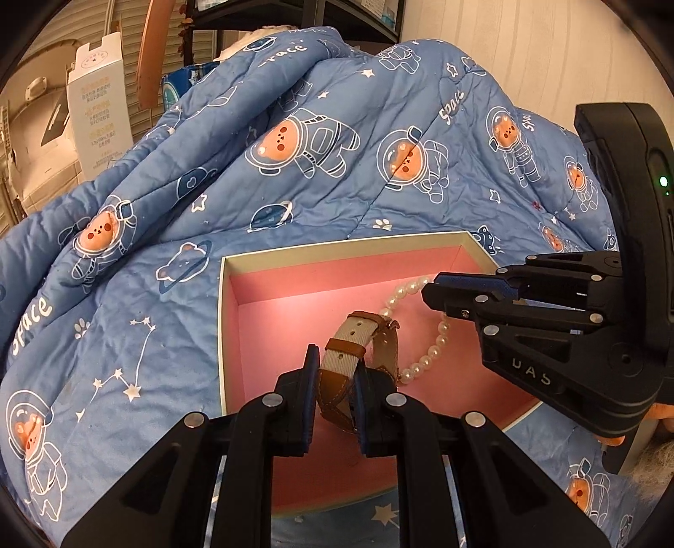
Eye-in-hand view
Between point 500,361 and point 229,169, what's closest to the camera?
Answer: Of point 500,361 and point 229,169, the one in front from the camera's view is point 500,361.
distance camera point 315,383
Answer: Point 315,383 sits 91 mm from the camera.
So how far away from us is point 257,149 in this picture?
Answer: The depth at point 257,149 is 224 mm.
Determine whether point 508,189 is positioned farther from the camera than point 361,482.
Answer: yes
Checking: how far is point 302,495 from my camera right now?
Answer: The depth of point 302,495 is 105 mm.
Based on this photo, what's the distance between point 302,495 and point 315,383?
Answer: Measured in 3D, the distance from point 302,495 to point 315,383 is 80 mm.
